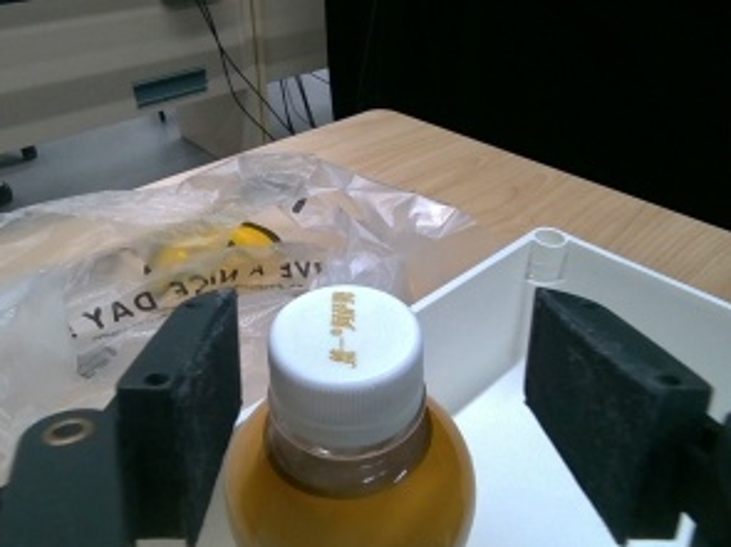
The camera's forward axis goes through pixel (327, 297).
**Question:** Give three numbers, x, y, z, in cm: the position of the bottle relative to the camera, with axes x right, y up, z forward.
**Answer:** (0.5, -3.9, 10.7)

